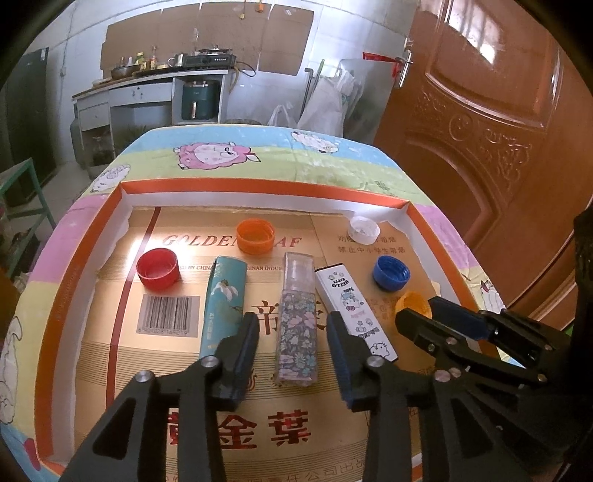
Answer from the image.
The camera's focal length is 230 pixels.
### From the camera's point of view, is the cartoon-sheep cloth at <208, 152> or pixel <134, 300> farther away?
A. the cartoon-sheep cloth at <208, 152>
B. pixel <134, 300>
A

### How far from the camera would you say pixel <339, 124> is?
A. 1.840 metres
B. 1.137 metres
B

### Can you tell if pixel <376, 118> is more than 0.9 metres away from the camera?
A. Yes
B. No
A

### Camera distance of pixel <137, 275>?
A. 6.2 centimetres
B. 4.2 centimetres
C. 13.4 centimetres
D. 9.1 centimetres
C

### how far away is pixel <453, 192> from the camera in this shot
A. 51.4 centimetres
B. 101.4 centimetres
A

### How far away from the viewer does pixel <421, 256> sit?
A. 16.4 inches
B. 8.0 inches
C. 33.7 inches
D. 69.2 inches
B

